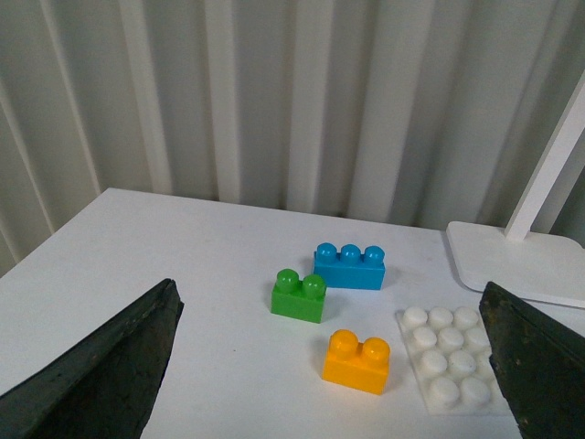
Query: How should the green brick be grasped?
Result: Gently, by its opposite flat sides.
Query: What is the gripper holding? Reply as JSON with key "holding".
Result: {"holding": null}
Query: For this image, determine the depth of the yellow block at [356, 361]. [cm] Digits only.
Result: 36.3
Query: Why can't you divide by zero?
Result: No number multiplied by zero can give a nonzero result, so the division has no defined answer.
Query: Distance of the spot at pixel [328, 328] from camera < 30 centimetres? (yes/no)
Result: No.
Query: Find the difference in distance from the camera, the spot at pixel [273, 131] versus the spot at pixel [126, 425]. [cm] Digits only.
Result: 58.8
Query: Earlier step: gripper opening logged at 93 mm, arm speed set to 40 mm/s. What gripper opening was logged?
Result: 93 mm.
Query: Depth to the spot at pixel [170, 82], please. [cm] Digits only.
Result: 62.9
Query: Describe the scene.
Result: A white tabletop holds a few colorful toy bricks and a pale studded plate, with a plain white panel near the right edge. Grey curtains or panels hang behind the table. Dark gripper fingers show at the lower left and right.
